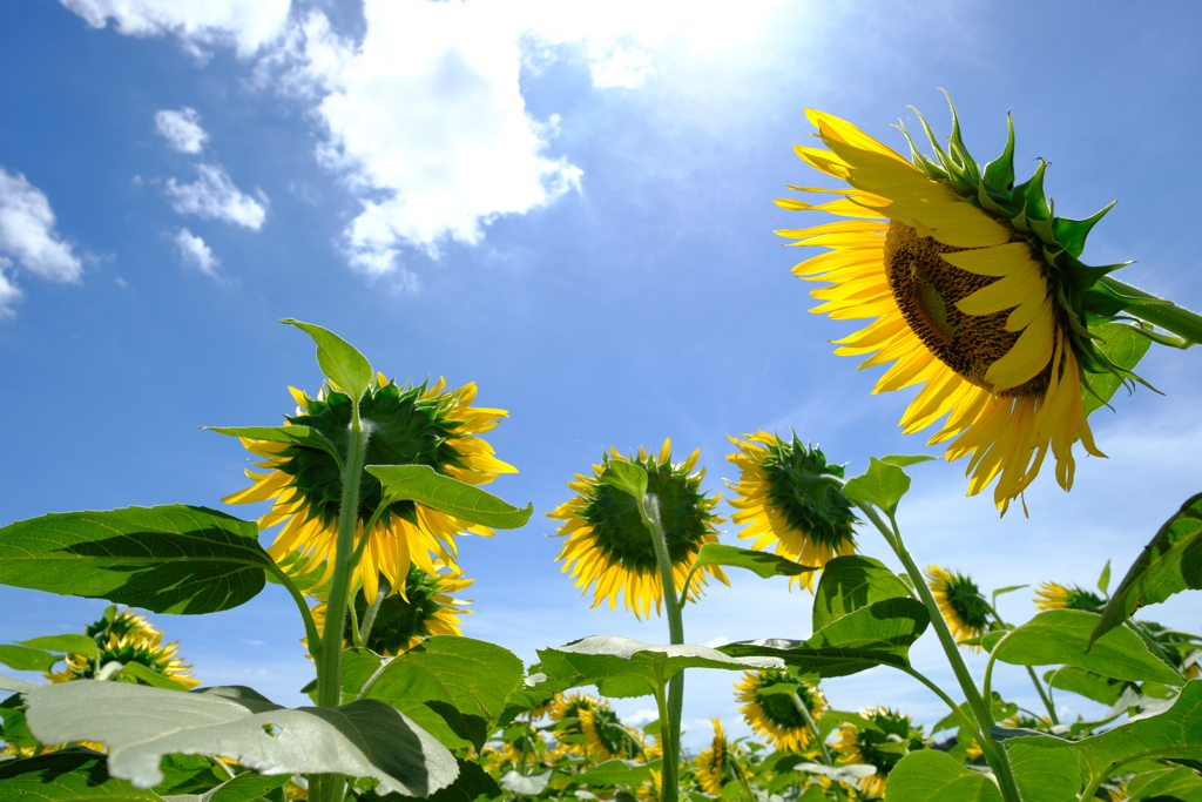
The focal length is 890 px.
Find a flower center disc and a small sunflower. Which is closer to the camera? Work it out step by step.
Flower center disc: at (940, 312), depth ≈ 48.6 cm
Small sunflower: at (964, 298), depth ≈ 41.5 cm
Compare the depths: 41.5 < 48.6
Answer: small sunflower
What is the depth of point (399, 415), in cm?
47.9
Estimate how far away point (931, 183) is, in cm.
37.8
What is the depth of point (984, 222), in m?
0.374
